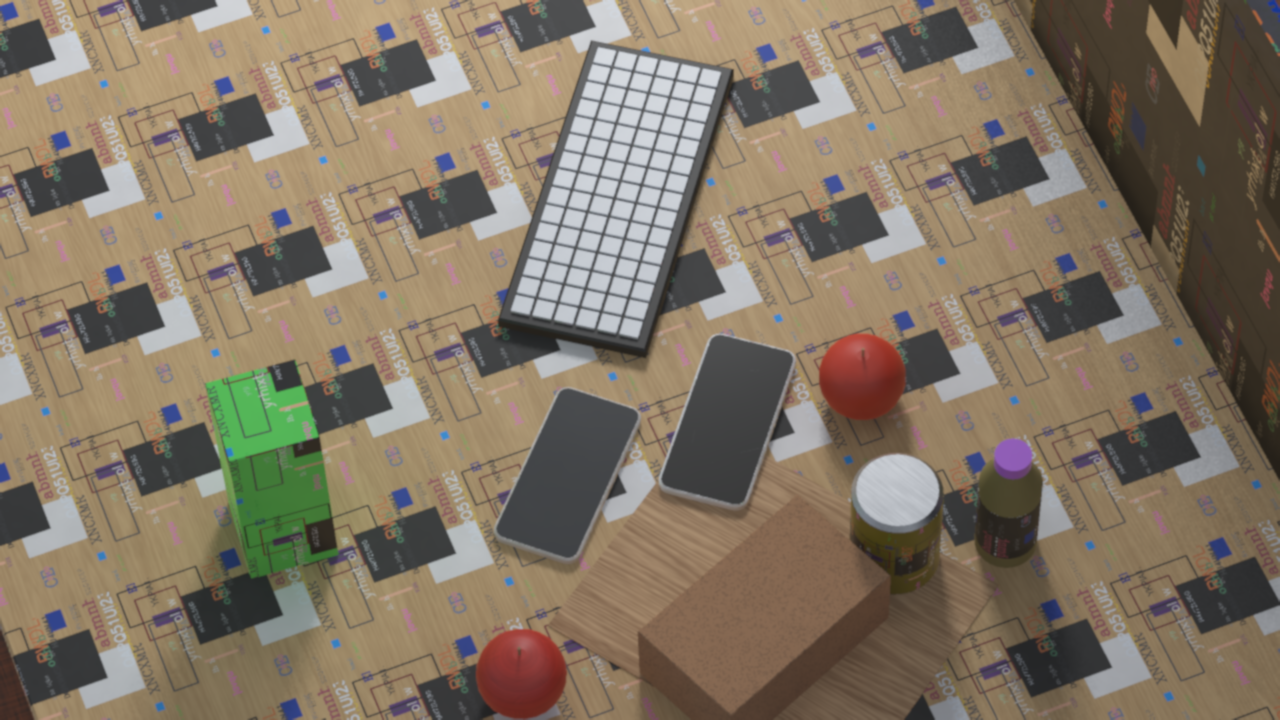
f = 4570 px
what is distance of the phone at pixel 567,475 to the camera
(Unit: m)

3.79 metres.

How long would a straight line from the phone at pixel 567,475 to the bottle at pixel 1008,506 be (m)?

0.38 metres.

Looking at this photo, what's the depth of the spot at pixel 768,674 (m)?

3.62 metres.

